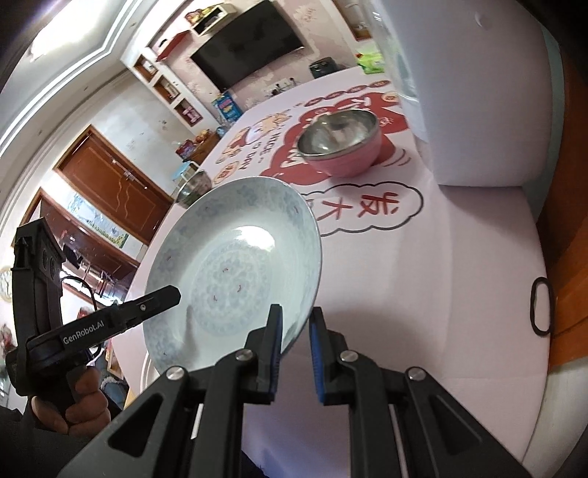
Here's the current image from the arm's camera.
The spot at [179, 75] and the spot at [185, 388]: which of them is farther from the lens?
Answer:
The spot at [179, 75].
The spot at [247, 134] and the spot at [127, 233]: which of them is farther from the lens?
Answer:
The spot at [127, 233].
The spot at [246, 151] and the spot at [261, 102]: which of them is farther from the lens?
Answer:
The spot at [261, 102].
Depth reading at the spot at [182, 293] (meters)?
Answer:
0.191m.
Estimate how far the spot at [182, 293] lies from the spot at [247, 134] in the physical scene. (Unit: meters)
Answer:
0.654m.
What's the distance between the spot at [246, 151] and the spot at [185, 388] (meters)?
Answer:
0.617m.
